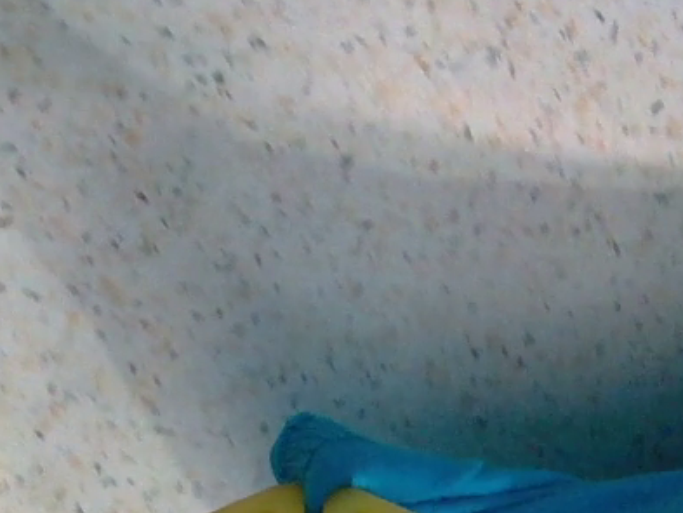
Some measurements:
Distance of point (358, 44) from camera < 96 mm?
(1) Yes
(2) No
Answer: (2)
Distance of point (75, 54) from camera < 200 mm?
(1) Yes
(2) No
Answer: (1)
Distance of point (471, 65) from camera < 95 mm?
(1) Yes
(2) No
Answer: (2)
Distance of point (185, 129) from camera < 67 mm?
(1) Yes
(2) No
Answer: (2)
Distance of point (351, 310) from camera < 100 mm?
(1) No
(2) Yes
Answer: (1)
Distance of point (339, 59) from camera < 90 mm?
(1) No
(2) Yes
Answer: (1)
